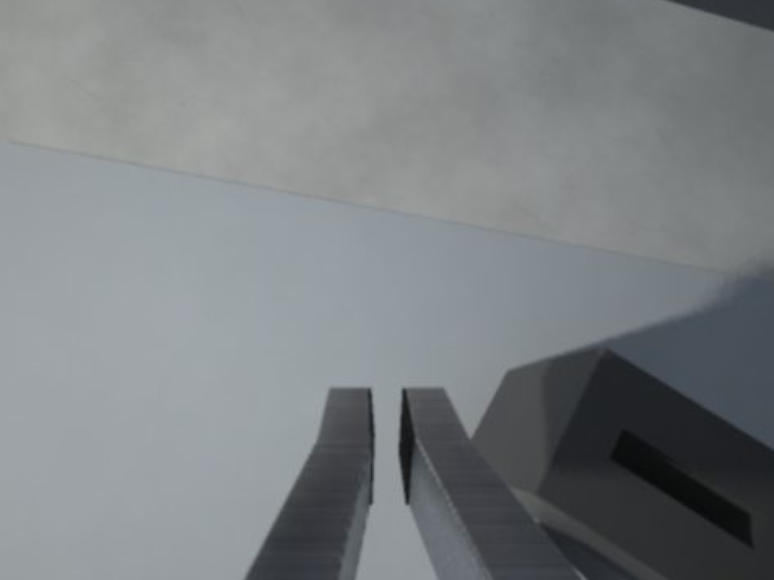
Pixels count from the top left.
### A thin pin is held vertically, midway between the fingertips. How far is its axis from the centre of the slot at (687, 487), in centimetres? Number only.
8.4

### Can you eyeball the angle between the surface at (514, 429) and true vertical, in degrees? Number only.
0

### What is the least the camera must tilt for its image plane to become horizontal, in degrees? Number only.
17

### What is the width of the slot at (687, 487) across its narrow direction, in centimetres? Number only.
1.0

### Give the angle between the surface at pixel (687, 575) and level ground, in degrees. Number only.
0

